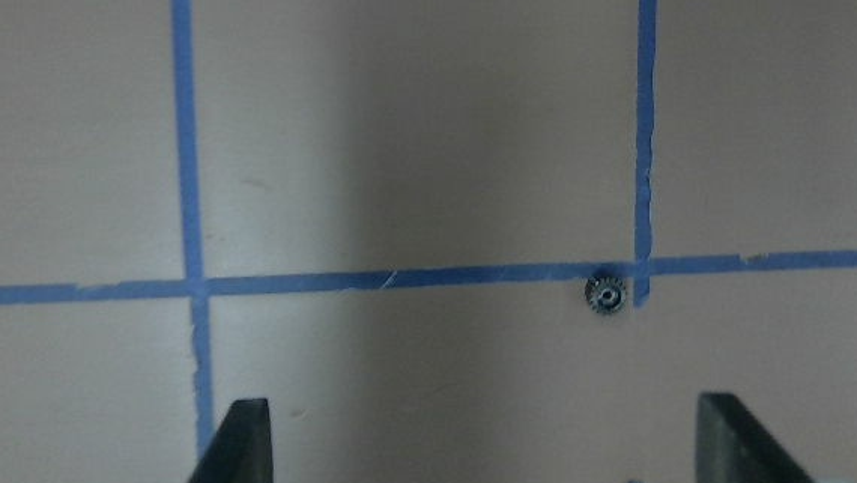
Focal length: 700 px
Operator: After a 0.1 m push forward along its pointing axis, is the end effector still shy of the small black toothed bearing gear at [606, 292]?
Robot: Yes.
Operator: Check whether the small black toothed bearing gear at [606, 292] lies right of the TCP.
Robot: Yes.
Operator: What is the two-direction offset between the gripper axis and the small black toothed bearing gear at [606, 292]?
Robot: Right 0.086 m / down 0.042 m.
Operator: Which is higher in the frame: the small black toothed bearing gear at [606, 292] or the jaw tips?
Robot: The small black toothed bearing gear at [606, 292].
